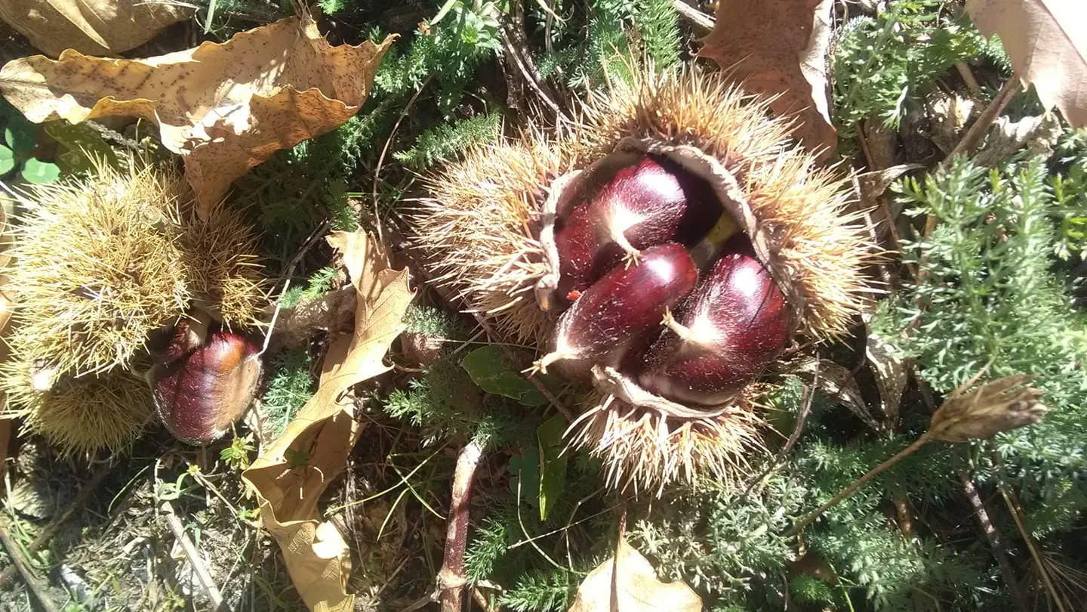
> I'm about to grab the open chestnut burr at pixel column 656, row 264. How wide is it?
87 mm
> Which is more close to camera, the dry stick at pixel column 459, row 530 or the shiny brown chestnut at pixel column 719, row 333?
the shiny brown chestnut
> how big is the shiny brown chestnut at pixel column 719, row 333 lengthwise
31 mm
